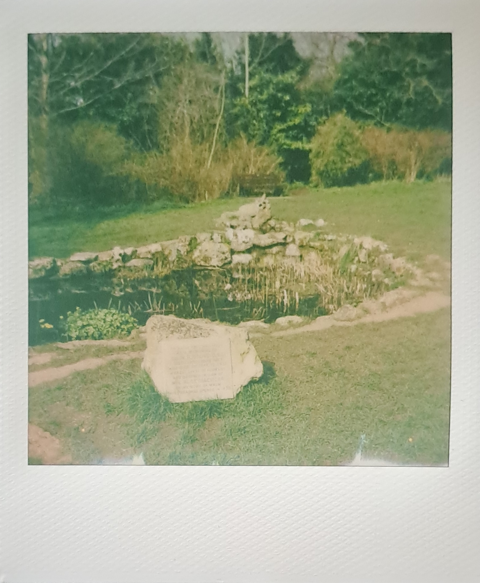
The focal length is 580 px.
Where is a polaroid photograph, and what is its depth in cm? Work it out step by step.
Location: (241, 247)
Opposite edges: (226, 463), (252, 34)
Apparent size = √((252 − 226)² + (463 − 34)²) = 430 px
Actual size ≈ 7.9 cm
Distance = focal length × actual size ÷ apparent size = 580 × 7.9 ÷ 430 = 10.7 cm
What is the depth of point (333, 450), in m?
0.105
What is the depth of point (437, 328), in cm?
10.6
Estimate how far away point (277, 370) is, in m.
0.105
